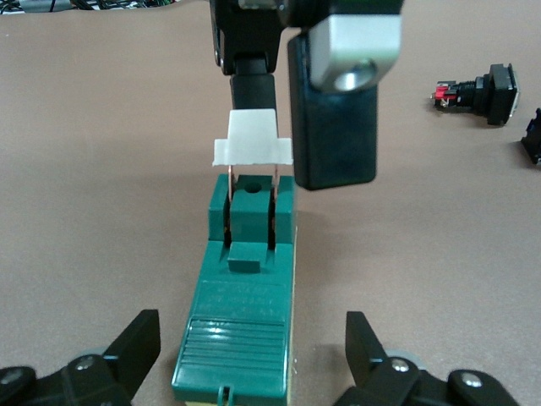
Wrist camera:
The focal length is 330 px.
In this photo, of pixel (317,30) and pixel (38,64), the one closer to the camera is pixel (317,30).
Comparing pixel (88,162) and pixel (475,239), the smaller distance from the camera belongs to pixel (475,239).
Pixel (99,224) lies at roughly 22 centimeters from the camera.
Ranking pixel (312,251) and pixel (139,74) by depth, the farther comes out as pixel (139,74).
Taking depth into account, pixel (38,64) and pixel (317,30) are 48 centimeters apart.
